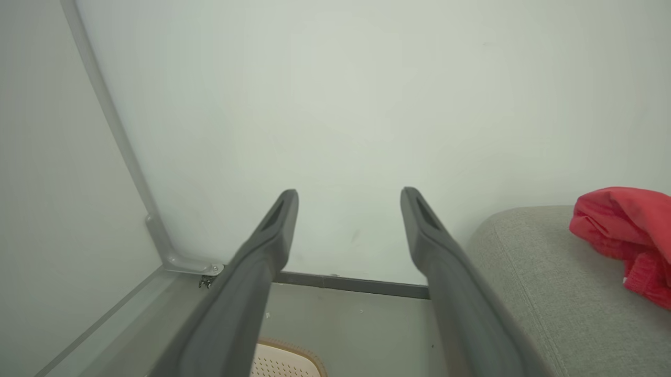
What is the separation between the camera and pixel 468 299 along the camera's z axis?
65mm

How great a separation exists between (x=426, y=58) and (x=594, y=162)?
35.4 centimetres

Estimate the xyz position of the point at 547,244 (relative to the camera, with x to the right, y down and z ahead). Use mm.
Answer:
(289, 80, 349)

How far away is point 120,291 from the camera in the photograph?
67.8cm

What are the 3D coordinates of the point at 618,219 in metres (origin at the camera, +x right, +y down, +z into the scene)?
(0.305, 0.036, 0.267)

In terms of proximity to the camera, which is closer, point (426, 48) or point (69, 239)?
point (426, 48)

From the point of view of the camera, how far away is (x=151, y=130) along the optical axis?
2.171 ft

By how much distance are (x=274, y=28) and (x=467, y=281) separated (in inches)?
21.49

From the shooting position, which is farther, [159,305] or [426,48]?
[159,305]

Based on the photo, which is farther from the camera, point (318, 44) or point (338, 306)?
point (338, 306)

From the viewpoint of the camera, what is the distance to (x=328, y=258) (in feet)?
2.357

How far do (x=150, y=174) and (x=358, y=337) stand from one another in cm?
71.8

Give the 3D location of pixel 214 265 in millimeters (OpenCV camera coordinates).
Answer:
(-376, 247, 800)

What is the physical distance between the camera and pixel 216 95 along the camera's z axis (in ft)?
1.890

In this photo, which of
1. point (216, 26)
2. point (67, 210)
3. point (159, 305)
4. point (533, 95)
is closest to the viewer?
point (533, 95)

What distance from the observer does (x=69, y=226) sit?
568 millimetres

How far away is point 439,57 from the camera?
17.33 inches

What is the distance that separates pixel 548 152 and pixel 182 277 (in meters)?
1.055

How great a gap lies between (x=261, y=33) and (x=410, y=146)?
362mm

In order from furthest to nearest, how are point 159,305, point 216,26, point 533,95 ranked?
1. point 159,305
2. point 216,26
3. point 533,95

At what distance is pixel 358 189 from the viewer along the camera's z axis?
59.7 cm

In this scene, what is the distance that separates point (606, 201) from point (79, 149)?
3.150 feet

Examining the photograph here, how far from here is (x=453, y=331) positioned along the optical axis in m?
0.064
